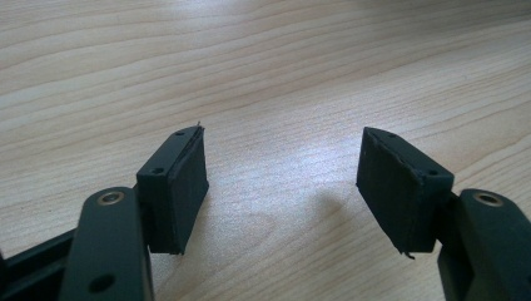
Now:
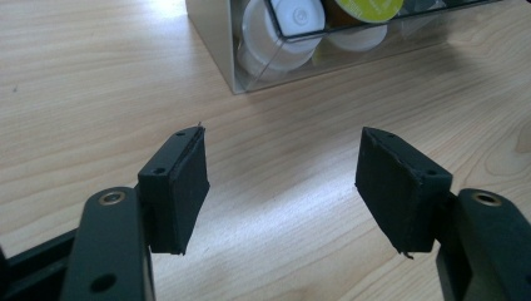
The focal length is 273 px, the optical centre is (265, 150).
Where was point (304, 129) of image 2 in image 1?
[404, 19]
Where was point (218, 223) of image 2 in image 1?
[323, 89]
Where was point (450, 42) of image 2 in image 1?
out of view
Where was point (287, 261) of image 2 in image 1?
[400, 131]
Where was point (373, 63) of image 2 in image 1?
out of view
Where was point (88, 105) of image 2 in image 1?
out of view
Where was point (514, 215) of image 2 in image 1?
on the gripper
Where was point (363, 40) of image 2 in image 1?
out of view
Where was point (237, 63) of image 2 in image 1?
out of view
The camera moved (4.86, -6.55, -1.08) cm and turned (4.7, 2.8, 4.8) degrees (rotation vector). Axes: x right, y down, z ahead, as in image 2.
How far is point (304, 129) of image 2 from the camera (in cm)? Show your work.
Match in image 1: (404, 19)
Lens distortion: small
With the camera's turn undone = (404, 19) rotated by (-4.7, -2.8, -4.8) degrees = (373, 38)
Shift in y = 38 - 129 = -91 px
Pixels from centre = 38 - 150 = -112 px
Depth = (focal length * move down - pixels from centre * move ahead) / shift = (273 * (-6.55) - (-112) * (-1.08)) / (-91) = (-1788.15 - 120.96) / (-91) = -1909.11 / (-91) = 21.0 cm
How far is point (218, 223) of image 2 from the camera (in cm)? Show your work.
Match in image 1: (323, 89)
Lens distortion: small
With the camera's turn undone = (323, 89) rotated by (-4.7, -2.8, -4.8) degrees = (304, 109)
Shift in y = 109 - 223 = -114 px
Pixels from centre = 109 - 150 = -41 px
Depth = (focal length * move down - pixels from centre * move ahead) / shift = (273 * (-6.55) - (-41) * (-1.08)) / (-114) = (-1788.15 - 44.28) / (-114) = -1832.43 / (-114) = 16.1 cm
